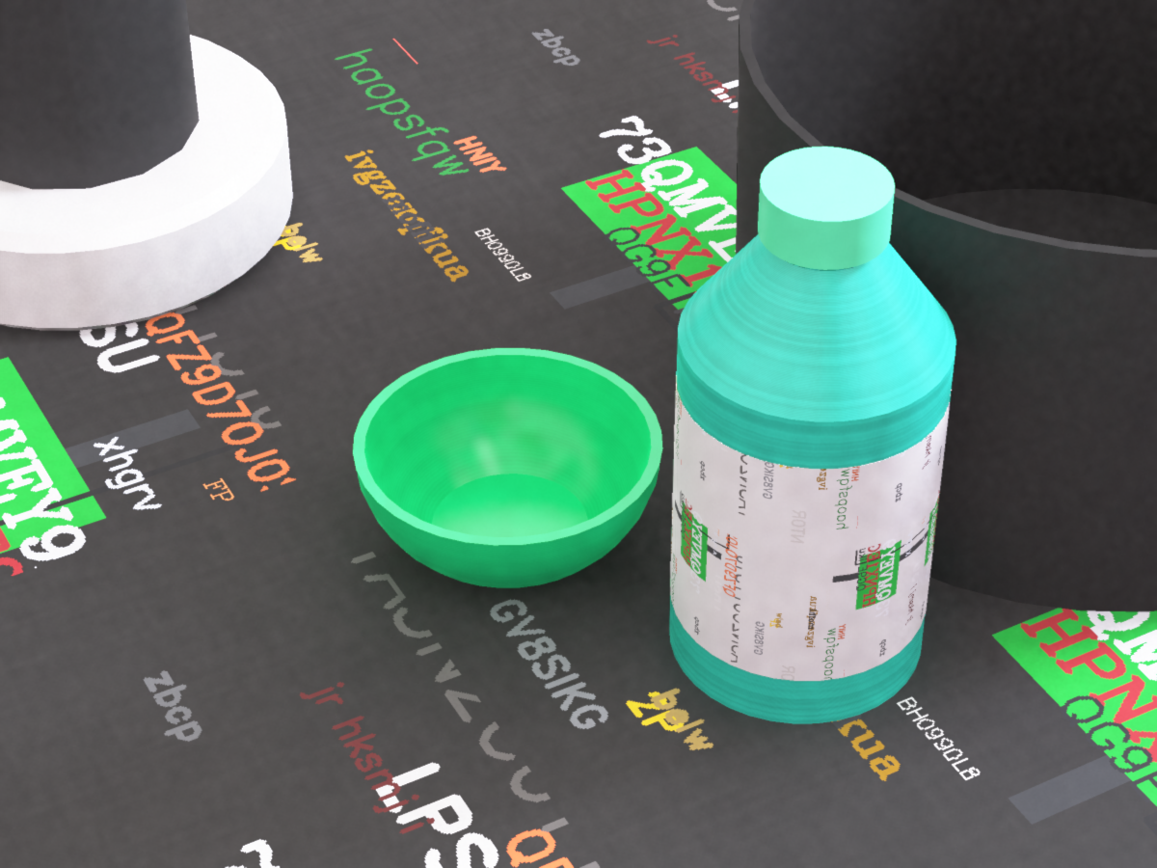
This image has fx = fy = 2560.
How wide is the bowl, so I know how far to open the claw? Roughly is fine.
78 millimetres
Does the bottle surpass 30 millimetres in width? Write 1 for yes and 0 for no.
1
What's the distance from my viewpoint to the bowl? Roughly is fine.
706 millimetres
